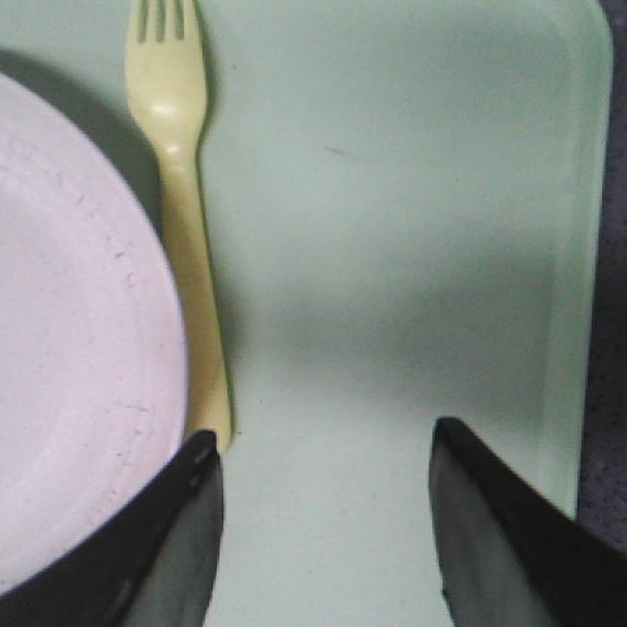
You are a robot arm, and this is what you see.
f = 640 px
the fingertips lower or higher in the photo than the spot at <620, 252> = Lower.
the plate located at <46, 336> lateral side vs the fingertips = Left.
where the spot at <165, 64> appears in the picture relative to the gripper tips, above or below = Above.
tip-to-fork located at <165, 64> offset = 0.055 metres left, 0.068 metres up and 0.123 metres forward.
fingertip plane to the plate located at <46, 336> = 0.096 metres.
